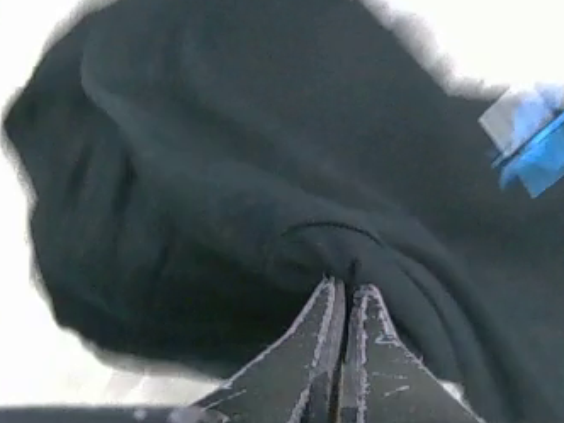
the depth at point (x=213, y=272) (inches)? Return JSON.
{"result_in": 10.2}

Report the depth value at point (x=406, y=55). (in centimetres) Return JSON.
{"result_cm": 31.4}

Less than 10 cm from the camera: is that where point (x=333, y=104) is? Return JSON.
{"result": false}

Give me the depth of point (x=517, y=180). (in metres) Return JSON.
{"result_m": 0.324}

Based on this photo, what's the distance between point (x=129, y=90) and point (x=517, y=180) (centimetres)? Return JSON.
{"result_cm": 18.7}

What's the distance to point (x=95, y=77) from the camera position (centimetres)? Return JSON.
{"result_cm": 27.0}

